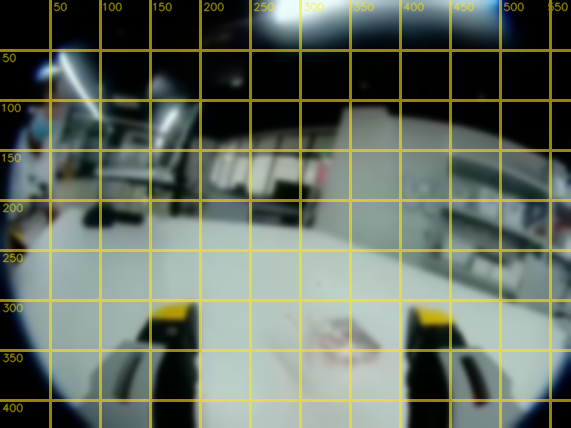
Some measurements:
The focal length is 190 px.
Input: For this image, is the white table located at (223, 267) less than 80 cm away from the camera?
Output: yes
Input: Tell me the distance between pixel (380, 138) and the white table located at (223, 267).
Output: about 286.8 cm
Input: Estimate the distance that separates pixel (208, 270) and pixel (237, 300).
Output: about 9.7 cm
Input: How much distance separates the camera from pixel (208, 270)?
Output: about 30.5 cm
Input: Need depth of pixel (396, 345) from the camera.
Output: about 20.4 cm
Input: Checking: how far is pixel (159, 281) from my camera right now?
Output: about 21.4 cm
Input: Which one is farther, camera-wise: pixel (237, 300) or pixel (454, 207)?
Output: pixel (454, 207)
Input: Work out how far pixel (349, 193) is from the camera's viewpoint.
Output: about 273.7 cm
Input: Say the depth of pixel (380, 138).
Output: about 246.1 cm
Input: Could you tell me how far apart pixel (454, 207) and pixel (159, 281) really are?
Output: about 266.8 cm
